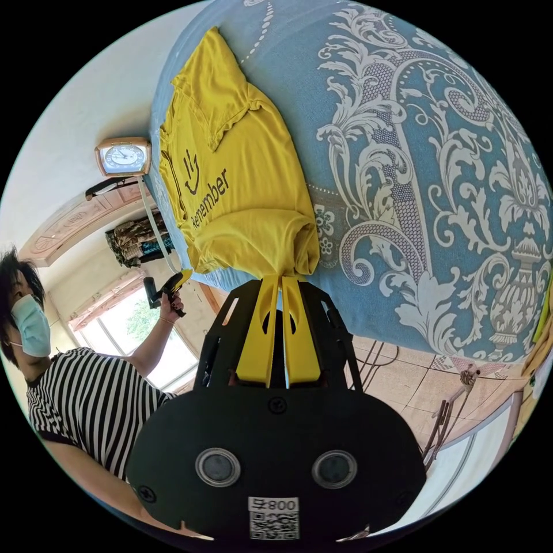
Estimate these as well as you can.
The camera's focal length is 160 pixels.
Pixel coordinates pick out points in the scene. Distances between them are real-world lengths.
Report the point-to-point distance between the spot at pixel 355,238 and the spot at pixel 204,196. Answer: I'd say 38.7 cm.
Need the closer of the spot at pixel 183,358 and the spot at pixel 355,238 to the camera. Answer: The spot at pixel 355,238 is closer to the camera.
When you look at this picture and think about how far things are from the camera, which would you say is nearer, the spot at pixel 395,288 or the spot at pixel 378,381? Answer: Should be the spot at pixel 395,288.
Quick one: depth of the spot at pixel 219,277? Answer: Estimated at 57.4 cm.
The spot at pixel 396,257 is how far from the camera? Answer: Around 13.6 cm.
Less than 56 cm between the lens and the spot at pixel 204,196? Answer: Yes
